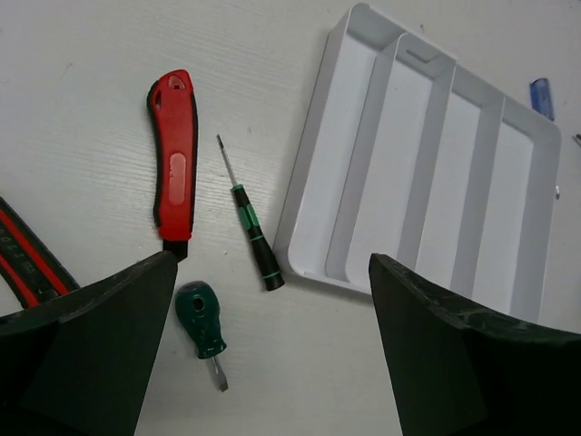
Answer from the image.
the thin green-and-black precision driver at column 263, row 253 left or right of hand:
left
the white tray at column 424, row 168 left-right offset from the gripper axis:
right: 16cm
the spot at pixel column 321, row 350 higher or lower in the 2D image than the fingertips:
lower
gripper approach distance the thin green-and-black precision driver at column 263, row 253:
10cm
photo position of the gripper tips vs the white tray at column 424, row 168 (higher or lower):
lower
